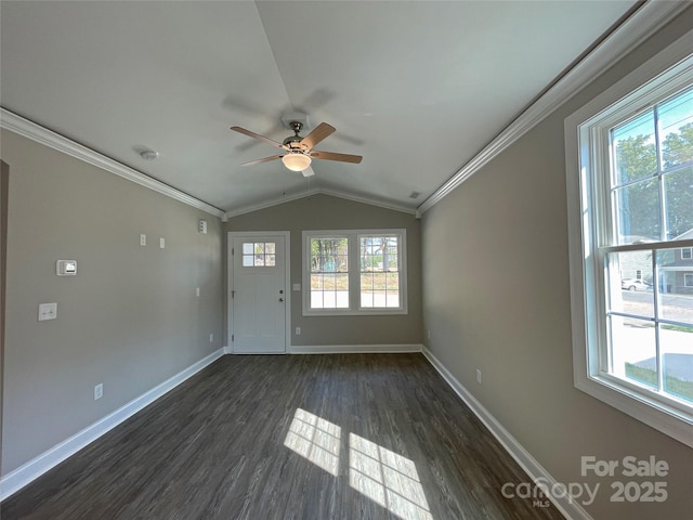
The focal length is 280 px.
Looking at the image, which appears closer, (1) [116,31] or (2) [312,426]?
(1) [116,31]

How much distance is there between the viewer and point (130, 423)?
268 centimetres

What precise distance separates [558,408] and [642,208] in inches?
47.5

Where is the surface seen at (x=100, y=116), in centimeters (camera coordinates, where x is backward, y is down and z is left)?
(-204, -105, 180)

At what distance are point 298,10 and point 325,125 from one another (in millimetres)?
608

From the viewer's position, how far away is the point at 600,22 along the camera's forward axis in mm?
1226

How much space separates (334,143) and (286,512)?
3014mm

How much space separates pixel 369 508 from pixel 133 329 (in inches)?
109

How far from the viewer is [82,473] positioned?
6.58 feet

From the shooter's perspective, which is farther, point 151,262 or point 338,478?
point 151,262

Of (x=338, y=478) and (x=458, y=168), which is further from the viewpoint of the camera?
(x=458, y=168)

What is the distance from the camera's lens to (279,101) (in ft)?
7.36

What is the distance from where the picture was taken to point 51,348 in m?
2.10

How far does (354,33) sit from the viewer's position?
1518 mm

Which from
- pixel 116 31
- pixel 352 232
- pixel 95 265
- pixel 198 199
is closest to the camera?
pixel 116 31

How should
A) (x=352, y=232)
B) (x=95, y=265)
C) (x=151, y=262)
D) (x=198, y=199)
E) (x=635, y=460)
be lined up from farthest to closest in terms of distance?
(x=352, y=232)
(x=198, y=199)
(x=151, y=262)
(x=95, y=265)
(x=635, y=460)

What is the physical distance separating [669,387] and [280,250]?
4.55 m

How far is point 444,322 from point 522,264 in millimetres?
1874

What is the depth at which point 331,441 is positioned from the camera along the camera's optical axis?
2.35 meters

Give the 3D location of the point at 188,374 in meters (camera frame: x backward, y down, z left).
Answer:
(-3.82, 1.56, 2.15)

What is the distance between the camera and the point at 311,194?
16.3ft

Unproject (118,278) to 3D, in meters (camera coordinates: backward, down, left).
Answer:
(-2.74, 0.19, 2.24)

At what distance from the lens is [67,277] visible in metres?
2.24
